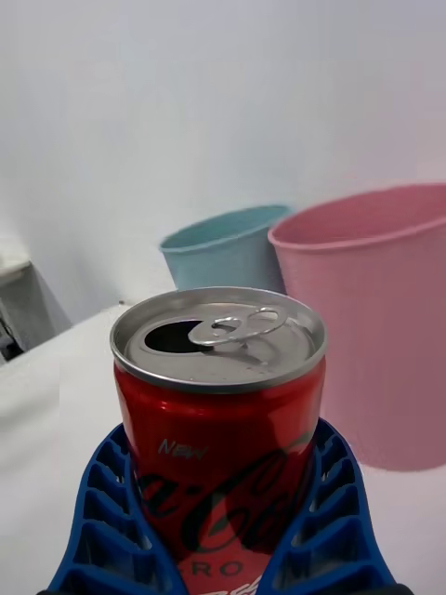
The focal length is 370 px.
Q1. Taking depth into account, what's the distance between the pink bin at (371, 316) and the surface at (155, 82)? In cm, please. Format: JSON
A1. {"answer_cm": 47.1}

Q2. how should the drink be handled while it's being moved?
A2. keep it upright and don't squeeze hard

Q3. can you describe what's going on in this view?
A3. a blue gripper is holding an opened red drink can up close to the camera. behind it, a pink bin and a light blue bin sit on a white surface. the wall at the back is plain and pale.

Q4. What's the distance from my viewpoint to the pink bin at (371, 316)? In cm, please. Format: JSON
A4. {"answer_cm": 26.3}

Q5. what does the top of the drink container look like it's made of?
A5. shiny silver metal, probably aluminum

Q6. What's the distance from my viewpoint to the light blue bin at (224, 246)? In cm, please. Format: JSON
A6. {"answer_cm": 35.5}

